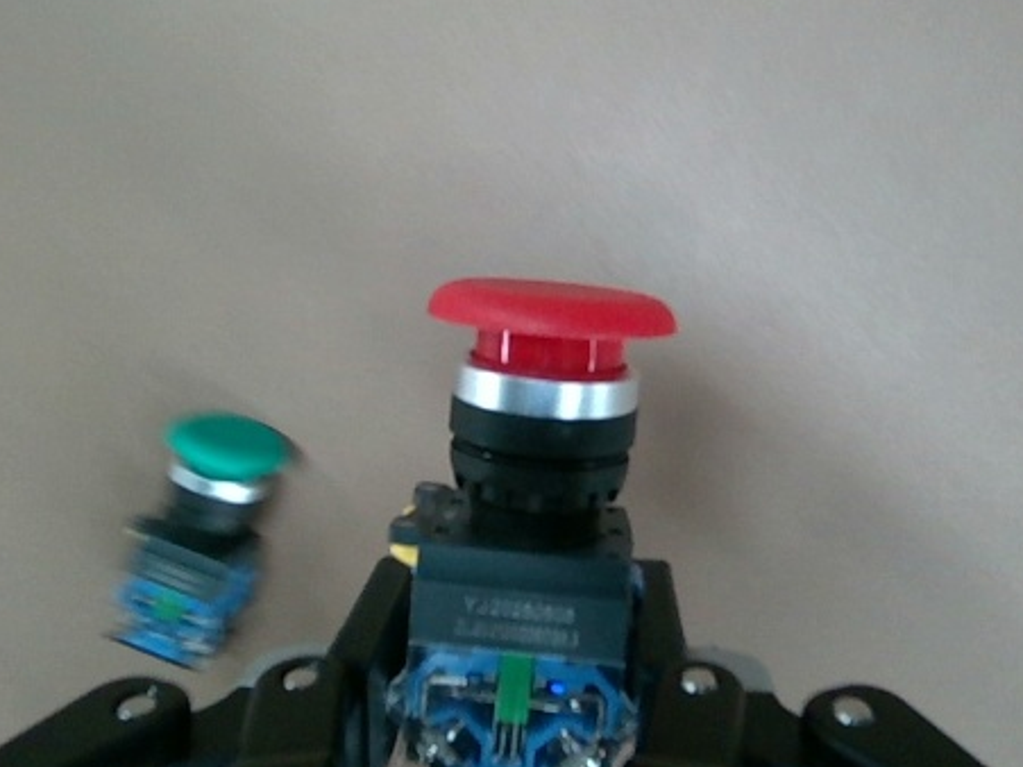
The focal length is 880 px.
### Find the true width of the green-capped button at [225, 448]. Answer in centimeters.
4 cm

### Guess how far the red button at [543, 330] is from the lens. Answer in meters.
0.13 m

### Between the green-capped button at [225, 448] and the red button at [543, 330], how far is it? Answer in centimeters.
20 cm

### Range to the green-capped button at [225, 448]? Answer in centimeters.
29 cm

